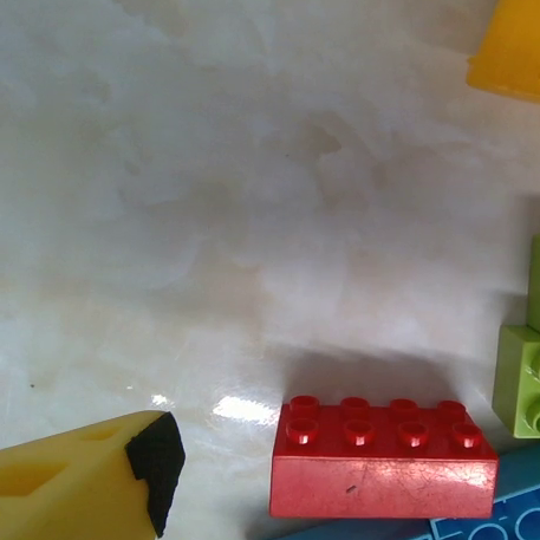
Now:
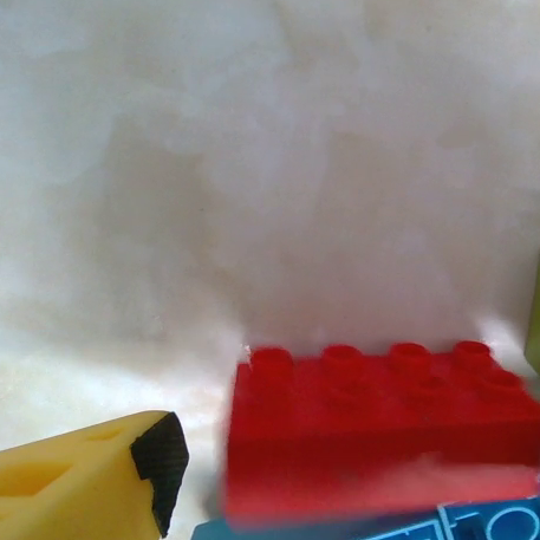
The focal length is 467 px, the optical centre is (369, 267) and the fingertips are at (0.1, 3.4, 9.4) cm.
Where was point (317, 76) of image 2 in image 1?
[340, 213]
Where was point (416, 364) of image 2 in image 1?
[409, 414]
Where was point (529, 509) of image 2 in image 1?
[499, 525]
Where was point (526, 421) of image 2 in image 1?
[484, 460]
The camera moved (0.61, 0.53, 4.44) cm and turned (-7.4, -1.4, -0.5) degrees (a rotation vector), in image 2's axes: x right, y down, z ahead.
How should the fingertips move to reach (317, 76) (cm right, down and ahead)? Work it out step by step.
In image 1: (340, 213)
Lens distortion: small
Without the rotation = (340, 213) rotated by (7.4, 1.4, 0.5) degrees = (352, 150)
Shift in y = 150 - 76 = 74 px
Pixels from centre = 150 - 267 = -117 px
Depth = (focal length * move down - pixels from centre * move ahead) / shift = (467 * 0.53 - (-117) * 4.44) / 74 = (247.51 - (-519.48)) / 74 = 766.99 / 74 = 10.4 cm
Right of the camera = (x - centre x) * depth / focal length = (317 - 369) * 10.4 / 467 = -1.2 cm
Down from the camera = (y - centre y) * depth / focal length = (76 - 267) * 10.4 / 467 = -4.3 cm
Offset = (right, down, depth) - fingertips = (-1.2, -4.3, 10.4) - (0.1, 3.4, 9.4) = (-1.3, -7.7, 1.0) cm
If I closed now, would that point be between the fingertips? no
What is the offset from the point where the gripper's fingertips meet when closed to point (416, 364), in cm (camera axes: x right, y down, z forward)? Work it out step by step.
In image 1: (409, 414)
Lens distortion: small
Without the rotation = (409, 414) rotated by (7.4, 1.4, 0.5) degrees = (418, 351)
Shift in y = 351 - 364 = -13 px
Pixels from centre = 351 - 267 = 84 px
Depth = (focal length * move down - pixels from centre * move ahead) / shift = (467 * 0.53 - 84 * 4.44) / (-13) = (247.51 - 372.96) / (-13) = -125.45 / (-13) = 9.7 cm
Right of the camera = (x - centre x) * depth / focal length = (416 - 369) * 9.7 / 467 = 1.0 cm
Down from the camera = (y - centre y) * depth / focal length = (364 - 267) * 9.7 / 467 = 2.0 cm
Offset = (right, down, depth) - fingertips = (1.0, 2.0, 9.7) - (0.1, 3.4, 9.4) = (0.9, -1.4, 0.3) cm
If I closed now, would that point be between the fingertips? maybe
